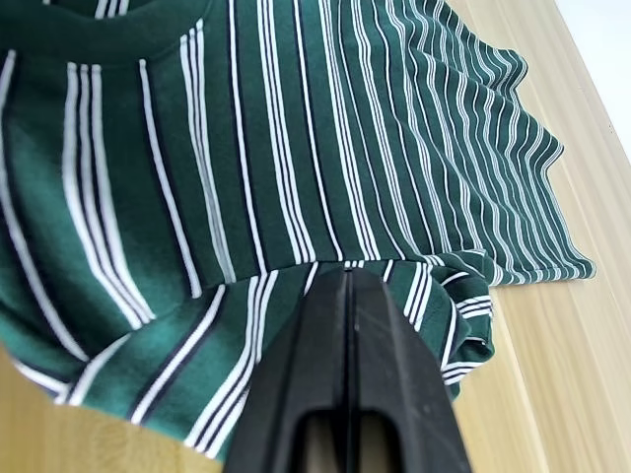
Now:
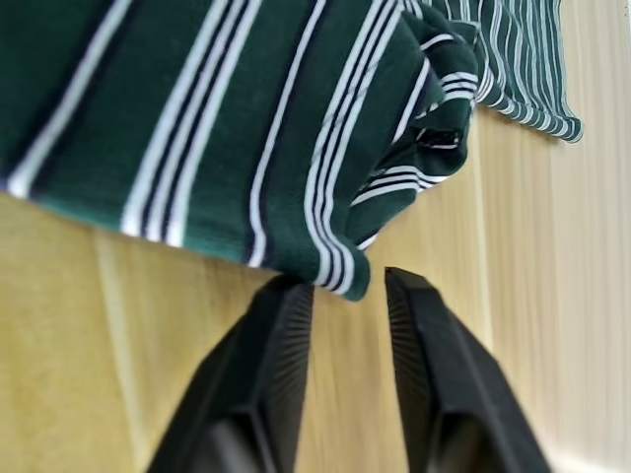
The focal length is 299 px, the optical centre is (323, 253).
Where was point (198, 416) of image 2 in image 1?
on the gripper
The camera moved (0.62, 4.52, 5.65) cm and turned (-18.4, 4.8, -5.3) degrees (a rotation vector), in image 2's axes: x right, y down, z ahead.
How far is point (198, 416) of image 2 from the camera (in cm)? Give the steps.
In image 1: it moves with the camera, so can't triangulate
Estimated depth ~ 5.6 cm
